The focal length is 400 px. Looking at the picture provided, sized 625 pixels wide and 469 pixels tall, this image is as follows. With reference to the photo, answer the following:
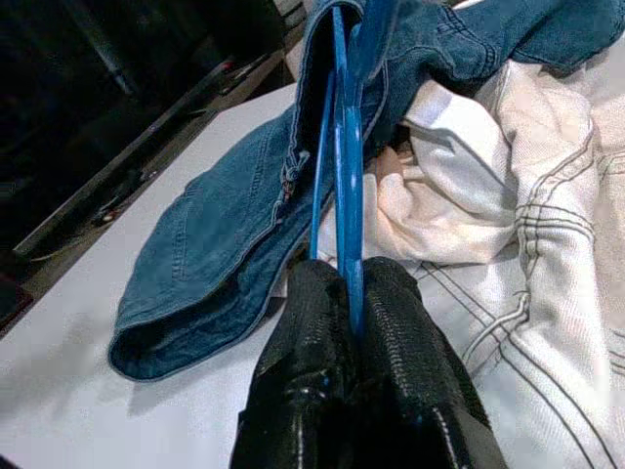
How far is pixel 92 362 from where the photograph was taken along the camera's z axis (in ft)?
1.20

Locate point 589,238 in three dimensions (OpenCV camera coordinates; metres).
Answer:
(0.115, 0.002, 0.164)

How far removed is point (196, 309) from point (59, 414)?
164 millimetres

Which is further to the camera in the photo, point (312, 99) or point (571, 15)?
point (571, 15)

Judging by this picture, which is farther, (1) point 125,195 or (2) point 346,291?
(1) point 125,195

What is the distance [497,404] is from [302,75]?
137 mm

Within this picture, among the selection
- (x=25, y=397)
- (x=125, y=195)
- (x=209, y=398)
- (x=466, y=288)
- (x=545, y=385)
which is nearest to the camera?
(x=545, y=385)

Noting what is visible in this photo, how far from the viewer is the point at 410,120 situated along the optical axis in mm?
261

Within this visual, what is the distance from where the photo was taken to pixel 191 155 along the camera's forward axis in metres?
0.70

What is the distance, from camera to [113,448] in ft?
0.90

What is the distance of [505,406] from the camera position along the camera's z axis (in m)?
0.14

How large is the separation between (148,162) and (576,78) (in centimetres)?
101.2

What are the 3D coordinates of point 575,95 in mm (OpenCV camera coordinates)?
(167, -89, 251)

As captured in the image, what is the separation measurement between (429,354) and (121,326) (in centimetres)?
27.4

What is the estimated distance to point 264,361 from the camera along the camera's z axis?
0.07 m

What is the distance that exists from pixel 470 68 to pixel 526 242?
149 mm

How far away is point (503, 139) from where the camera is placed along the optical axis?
0.730 feet

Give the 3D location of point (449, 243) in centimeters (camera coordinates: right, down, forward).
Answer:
(8.2, 0.6, 23.7)

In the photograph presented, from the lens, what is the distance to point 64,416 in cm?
32.6

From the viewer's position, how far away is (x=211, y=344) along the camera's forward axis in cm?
29.5

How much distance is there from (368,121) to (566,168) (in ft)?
0.36

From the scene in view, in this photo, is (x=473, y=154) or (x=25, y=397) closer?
(x=473, y=154)

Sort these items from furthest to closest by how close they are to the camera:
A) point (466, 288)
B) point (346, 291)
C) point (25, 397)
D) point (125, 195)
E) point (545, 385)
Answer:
point (125, 195), point (25, 397), point (466, 288), point (545, 385), point (346, 291)
